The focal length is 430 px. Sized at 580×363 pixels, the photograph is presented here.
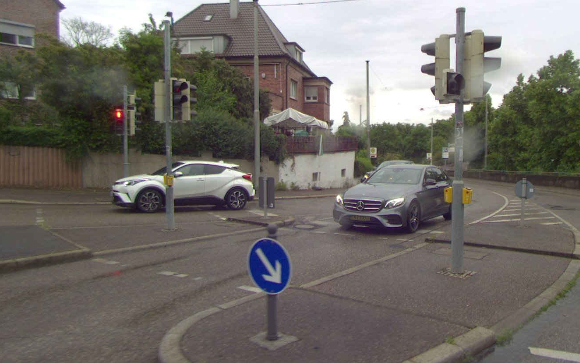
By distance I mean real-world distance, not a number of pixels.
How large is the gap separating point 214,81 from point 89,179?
334 inches

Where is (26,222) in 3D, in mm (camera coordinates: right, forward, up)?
(-6517, 11552, -941)

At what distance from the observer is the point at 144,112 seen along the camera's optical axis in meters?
19.2

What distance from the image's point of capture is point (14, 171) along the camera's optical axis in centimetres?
1855

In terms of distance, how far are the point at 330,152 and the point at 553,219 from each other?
15.6 m

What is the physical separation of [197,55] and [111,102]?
7.95 m

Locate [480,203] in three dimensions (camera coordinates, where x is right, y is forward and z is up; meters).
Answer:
(7.36, 16.30, -0.83)

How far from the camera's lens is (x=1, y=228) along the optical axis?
413 inches

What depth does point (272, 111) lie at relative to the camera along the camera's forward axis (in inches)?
1110

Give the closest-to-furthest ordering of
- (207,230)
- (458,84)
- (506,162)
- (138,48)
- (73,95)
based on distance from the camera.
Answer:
(458,84) < (207,230) < (73,95) < (138,48) < (506,162)

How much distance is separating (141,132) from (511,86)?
3516cm

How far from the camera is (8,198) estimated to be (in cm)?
1582

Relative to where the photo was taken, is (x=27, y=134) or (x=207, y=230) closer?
(x=207, y=230)

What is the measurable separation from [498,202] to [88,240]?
1493 cm

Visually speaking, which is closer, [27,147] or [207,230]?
[207,230]

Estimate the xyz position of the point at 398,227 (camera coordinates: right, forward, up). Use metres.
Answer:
(2.29, 9.05, -0.92)

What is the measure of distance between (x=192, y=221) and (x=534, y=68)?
32.2 m

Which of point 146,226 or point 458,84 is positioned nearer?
point 458,84

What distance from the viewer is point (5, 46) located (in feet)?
84.3

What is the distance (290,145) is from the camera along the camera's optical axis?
2330cm

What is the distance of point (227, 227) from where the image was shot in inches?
420

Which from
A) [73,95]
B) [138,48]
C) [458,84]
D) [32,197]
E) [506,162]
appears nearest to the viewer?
[458,84]

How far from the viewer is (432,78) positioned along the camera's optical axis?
564cm
